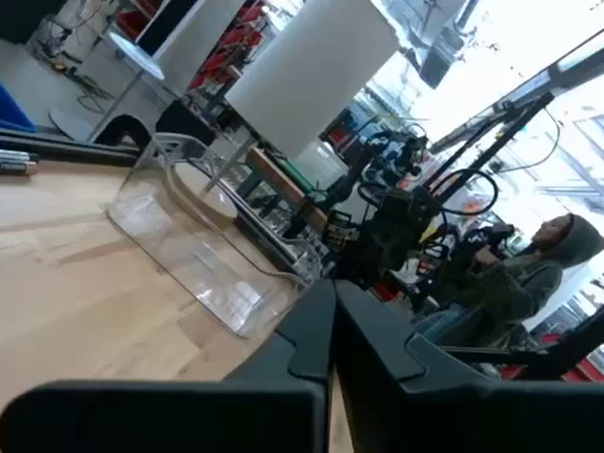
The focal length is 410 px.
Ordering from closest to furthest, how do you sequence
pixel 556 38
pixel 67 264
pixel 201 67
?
pixel 67 264 < pixel 556 38 < pixel 201 67

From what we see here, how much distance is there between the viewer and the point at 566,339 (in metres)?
0.696

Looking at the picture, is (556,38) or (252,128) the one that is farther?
(556,38)

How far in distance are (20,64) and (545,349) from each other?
3.918 metres

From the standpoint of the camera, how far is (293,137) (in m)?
0.650

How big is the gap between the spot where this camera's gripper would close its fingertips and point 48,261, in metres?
0.323

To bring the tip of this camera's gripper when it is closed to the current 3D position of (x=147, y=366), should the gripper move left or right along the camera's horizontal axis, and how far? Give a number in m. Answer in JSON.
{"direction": "left", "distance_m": 0.138}

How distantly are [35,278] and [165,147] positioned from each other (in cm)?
21.6

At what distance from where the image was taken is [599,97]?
11.096ft

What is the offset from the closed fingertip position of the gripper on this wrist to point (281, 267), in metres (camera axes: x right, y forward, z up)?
(-0.050, 0.686, -0.060)

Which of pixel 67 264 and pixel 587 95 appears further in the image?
pixel 587 95

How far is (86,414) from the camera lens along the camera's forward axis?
0.114 ft

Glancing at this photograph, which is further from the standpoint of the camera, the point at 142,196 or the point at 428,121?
the point at 428,121

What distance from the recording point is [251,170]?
202.0 centimetres

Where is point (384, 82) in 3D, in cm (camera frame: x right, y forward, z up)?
(94.9, 471.3, 166.2)

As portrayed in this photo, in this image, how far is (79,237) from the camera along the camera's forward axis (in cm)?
39.8

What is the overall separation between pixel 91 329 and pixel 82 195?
196 millimetres

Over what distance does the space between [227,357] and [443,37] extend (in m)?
4.545

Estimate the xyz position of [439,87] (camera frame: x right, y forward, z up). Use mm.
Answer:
(1584, 4697, 1600)

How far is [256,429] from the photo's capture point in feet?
0.117

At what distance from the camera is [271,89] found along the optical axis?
0.620 metres

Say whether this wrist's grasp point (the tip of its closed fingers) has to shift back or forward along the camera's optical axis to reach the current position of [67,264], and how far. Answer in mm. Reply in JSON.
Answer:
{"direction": "forward", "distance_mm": 246}

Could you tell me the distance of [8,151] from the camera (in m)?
0.387

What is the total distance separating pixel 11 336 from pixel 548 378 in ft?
2.557

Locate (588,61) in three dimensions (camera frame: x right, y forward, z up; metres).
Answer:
(1.740, 2.470, 1.006)

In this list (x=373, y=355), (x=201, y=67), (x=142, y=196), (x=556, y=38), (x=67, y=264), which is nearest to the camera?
(x=373, y=355)

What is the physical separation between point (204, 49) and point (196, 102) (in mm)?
611
